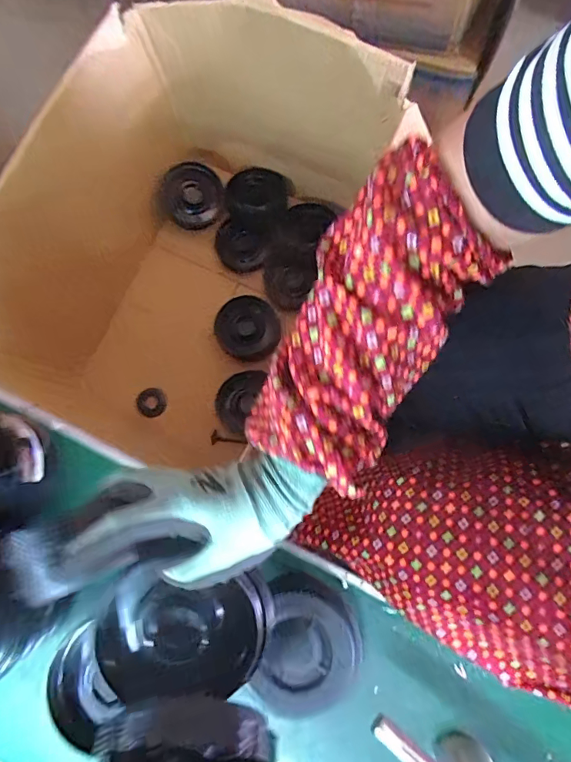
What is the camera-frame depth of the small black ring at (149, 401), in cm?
90.6
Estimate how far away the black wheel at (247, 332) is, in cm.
88.6
